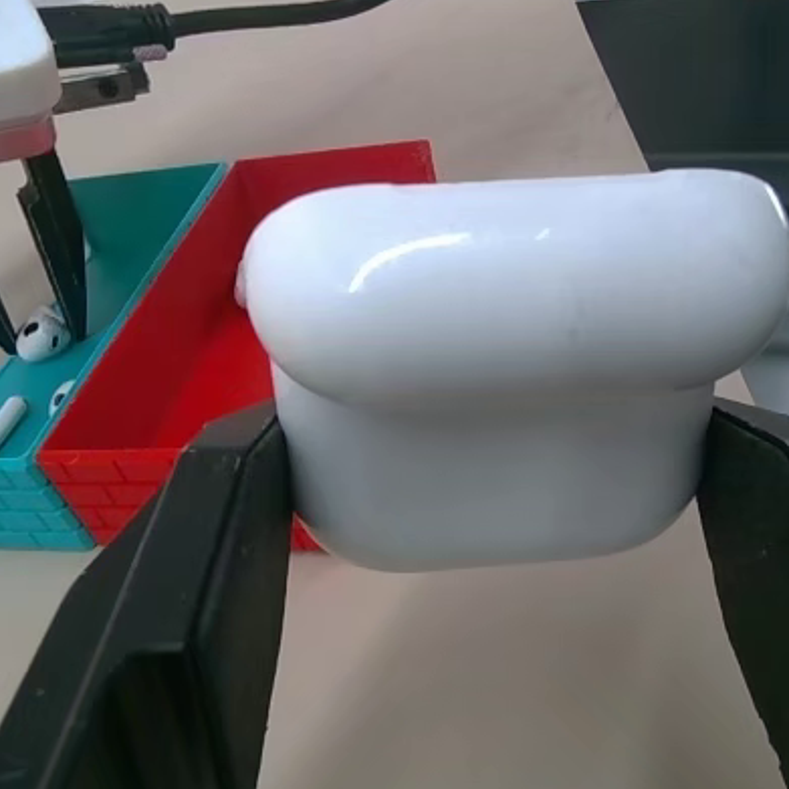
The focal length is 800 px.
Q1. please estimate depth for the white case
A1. 7.2 centimetres from the camera.

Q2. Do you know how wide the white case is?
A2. About 4.7 centimetres.

